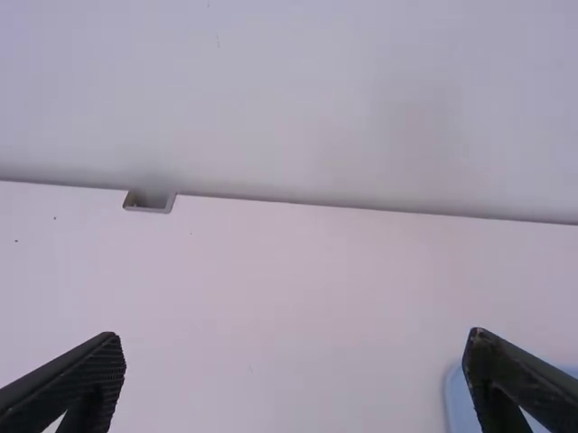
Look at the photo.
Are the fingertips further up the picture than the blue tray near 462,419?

yes

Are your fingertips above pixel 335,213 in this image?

no

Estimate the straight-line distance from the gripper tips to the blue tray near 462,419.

31 centimetres

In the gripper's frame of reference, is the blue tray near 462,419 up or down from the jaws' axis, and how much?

down: 23 centimetres

